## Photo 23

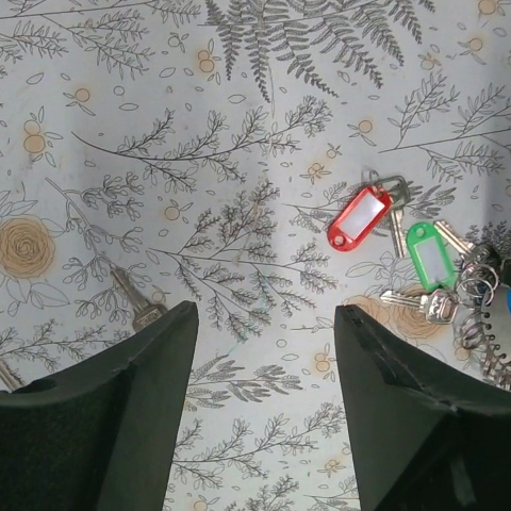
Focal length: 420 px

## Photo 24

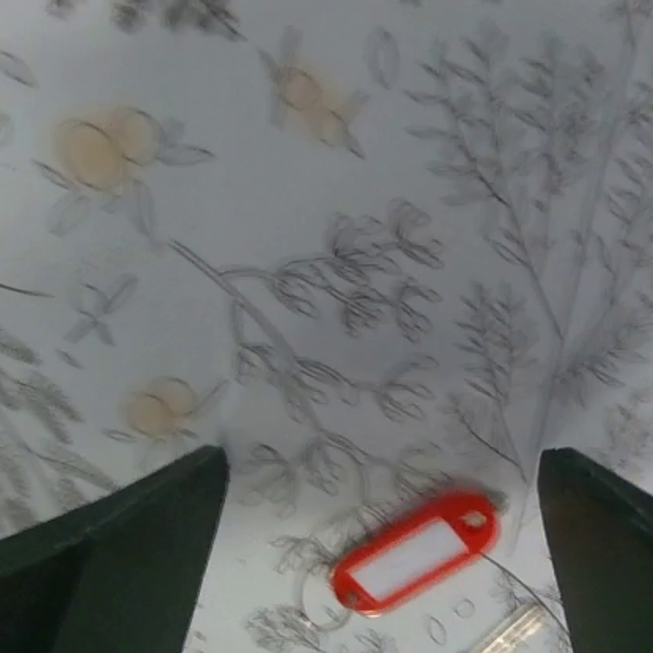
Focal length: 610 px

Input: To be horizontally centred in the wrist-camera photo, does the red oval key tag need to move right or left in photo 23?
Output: left
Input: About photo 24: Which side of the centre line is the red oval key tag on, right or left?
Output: right
